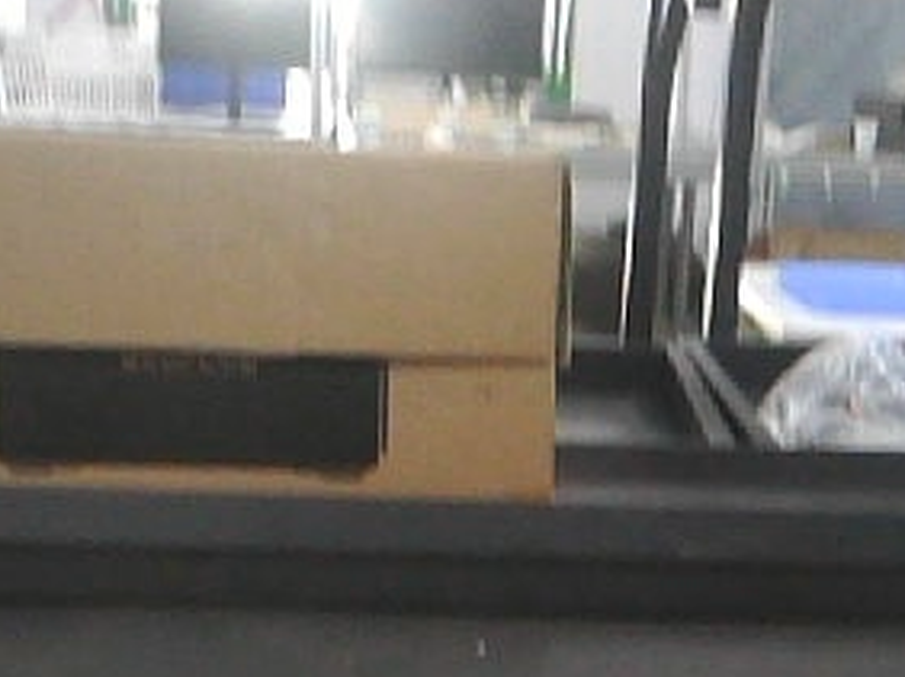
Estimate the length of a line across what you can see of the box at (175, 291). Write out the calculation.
Real size ≈ 21.5 cm
Opposite edges: (168, 486), (181, 140)
Size in the image = √((181 − 168)² + (486 − 140)²) = 346 px
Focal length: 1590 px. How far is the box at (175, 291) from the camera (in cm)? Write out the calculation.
Depth = focal length × real size / size in the image = 1590 × 21.5 / 346 = 98.8 cm
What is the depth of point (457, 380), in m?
0.999
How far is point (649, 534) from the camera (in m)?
1.000
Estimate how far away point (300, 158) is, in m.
0.960
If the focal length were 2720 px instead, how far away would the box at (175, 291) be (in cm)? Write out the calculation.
Depth = focal length × real size / size in the image = 2720 × 21.5 / 346 = 169.0 cm
